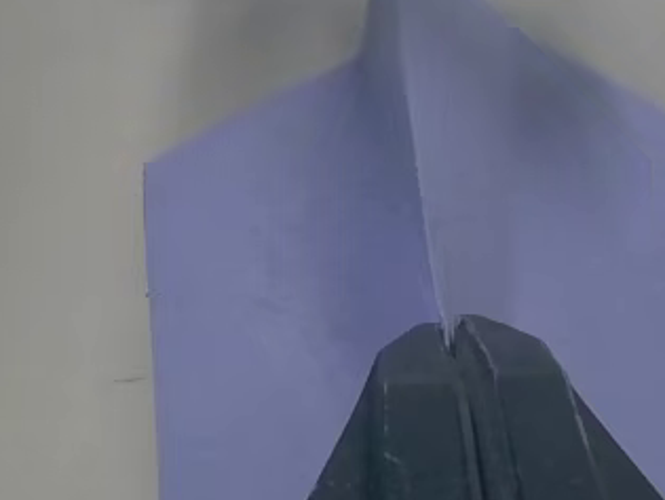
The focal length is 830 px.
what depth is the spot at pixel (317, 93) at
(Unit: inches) 6.5in, roughly.
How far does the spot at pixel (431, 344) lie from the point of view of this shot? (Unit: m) 0.087m, roughly.
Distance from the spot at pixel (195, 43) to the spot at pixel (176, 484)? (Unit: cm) Around 10.9cm, point to point.
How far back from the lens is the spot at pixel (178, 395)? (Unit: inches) About 5.0in from the camera.
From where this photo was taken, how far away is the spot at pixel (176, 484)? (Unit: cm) Estimated at 11.8cm.
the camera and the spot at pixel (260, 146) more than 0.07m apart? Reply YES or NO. YES.
